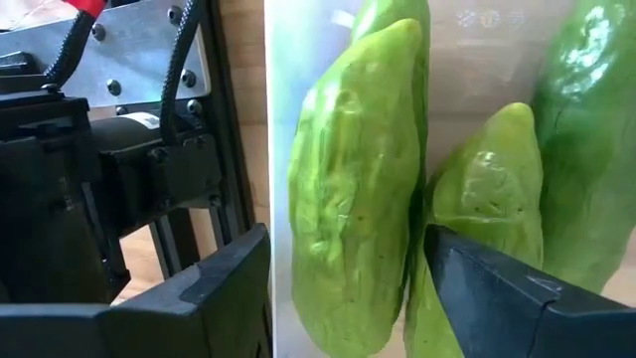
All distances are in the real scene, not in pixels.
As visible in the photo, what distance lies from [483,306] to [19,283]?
11.9 cm

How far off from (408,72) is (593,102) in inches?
2.46

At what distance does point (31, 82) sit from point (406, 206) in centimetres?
14.5

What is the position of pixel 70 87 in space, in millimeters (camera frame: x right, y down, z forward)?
(-161, -61, 204)

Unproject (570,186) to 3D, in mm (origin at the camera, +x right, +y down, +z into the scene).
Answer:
(88, 1, 112)

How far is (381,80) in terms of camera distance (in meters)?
0.10

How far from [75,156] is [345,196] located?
0.317 ft

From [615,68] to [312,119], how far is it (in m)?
0.10

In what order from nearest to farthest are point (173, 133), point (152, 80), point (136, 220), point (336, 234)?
point (336, 234) → point (136, 220) → point (173, 133) → point (152, 80)

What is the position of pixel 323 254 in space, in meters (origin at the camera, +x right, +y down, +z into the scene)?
(0.001, 0.024, 0.109)

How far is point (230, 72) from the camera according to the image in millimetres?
189

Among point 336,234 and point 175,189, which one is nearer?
point 336,234

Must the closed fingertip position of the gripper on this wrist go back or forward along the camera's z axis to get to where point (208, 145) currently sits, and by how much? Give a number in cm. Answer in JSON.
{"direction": "forward", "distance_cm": 6.1}

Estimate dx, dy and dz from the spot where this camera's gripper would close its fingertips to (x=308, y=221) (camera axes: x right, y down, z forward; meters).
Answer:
(-0.014, -0.006, 0.001)

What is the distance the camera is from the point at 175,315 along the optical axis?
51mm

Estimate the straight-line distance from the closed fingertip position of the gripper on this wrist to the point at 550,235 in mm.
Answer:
76

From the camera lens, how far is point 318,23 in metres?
0.16

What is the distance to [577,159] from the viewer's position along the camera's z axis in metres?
0.11

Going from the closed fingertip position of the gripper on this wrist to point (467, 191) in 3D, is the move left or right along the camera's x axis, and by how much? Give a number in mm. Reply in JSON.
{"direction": "right", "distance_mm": 38}

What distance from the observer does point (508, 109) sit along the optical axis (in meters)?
0.10

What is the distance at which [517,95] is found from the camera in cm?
14.9

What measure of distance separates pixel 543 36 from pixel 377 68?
0.314ft

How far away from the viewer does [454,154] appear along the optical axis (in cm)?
11.1

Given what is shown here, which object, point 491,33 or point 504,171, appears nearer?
point 504,171

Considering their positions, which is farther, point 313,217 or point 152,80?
point 152,80

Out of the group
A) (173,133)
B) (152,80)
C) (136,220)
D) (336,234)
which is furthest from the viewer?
(152,80)

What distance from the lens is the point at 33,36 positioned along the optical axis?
200 mm
